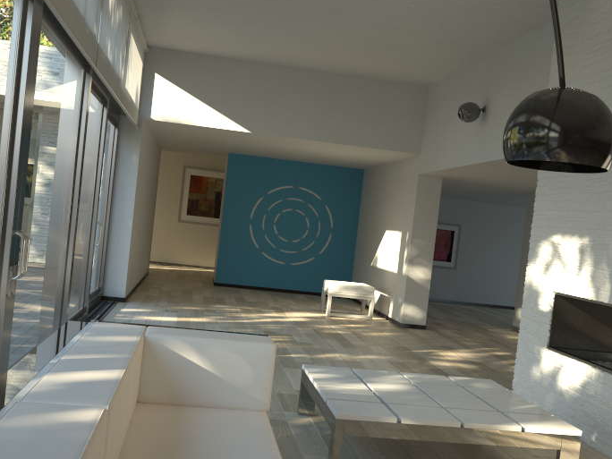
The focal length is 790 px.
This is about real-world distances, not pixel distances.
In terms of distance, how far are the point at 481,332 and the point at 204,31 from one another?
524 cm

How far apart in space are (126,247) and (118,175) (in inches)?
33.6

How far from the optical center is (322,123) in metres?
9.81

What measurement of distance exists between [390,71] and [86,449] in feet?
26.7

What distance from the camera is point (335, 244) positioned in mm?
13347

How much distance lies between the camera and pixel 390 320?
34.5 feet

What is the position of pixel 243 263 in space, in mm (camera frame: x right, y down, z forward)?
(-1027, 565, 13151)

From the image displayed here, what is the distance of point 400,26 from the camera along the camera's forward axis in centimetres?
728

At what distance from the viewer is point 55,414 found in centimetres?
184

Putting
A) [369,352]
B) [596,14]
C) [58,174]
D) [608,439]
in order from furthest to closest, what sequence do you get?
[369,352]
[596,14]
[58,174]
[608,439]

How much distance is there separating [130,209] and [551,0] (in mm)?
8114

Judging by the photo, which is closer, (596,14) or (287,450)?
(287,450)

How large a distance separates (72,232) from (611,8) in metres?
3.94

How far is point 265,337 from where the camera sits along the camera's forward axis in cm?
341

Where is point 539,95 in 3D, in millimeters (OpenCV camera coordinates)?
(572, -329, 1944)

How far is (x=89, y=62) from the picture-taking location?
17.6 feet

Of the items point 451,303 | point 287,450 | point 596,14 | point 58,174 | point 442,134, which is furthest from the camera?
point 451,303

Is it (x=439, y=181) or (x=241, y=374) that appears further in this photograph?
(x=439, y=181)

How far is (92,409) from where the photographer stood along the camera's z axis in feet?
6.31

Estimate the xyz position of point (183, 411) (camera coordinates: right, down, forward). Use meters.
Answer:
(-0.48, 0.72, 3.12)

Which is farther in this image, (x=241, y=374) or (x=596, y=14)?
(x=596, y=14)

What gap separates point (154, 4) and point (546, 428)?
548 centimetres

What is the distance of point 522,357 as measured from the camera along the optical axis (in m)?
5.89
